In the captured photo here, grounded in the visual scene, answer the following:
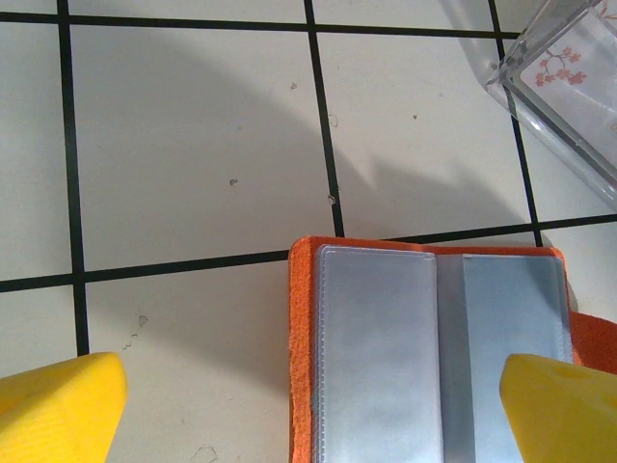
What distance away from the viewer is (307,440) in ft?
0.42

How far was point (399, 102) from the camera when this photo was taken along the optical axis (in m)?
0.17

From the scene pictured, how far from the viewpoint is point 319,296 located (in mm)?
133

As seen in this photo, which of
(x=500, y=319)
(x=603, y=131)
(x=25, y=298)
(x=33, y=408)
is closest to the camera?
(x=33, y=408)

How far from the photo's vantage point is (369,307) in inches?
5.41

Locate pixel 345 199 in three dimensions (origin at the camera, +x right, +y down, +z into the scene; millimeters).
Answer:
(17, -15, 163)

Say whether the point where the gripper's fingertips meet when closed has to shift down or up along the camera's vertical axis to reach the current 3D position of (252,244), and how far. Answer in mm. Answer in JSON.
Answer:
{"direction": "up", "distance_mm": 30}

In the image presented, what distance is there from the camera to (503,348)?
15.7cm

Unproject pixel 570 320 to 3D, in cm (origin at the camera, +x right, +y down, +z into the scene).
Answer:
(12.2, 4.0, 17.5)

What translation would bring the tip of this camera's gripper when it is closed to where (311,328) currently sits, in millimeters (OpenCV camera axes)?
(0, -1, 38)

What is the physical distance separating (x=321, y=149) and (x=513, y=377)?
110 millimetres

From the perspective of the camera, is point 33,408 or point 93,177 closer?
point 33,408

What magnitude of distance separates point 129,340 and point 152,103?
0.298ft

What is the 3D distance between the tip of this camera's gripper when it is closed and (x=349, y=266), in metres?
0.05

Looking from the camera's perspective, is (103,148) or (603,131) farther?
(603,131)

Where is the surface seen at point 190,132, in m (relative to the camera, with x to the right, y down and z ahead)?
(-0.046, -0.040, 0.152)

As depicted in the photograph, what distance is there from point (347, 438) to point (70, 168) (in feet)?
0.45

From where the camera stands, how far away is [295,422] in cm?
13.0

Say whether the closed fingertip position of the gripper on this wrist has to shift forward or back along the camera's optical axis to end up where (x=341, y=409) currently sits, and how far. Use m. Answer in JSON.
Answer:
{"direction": "forward", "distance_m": 0.036}

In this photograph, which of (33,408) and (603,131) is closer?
(33,408)

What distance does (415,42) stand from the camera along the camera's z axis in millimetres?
182

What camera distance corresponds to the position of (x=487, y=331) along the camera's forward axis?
156 millimetres

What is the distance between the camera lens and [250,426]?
0.14 m

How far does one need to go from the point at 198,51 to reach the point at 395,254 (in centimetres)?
11.5

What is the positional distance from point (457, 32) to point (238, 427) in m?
0.20

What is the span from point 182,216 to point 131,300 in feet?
0.12

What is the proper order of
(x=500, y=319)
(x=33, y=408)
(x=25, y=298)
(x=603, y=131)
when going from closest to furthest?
(x=33, y=408) < (x=25, y=298) < (x=500, y=319) < (x=603, y=131)
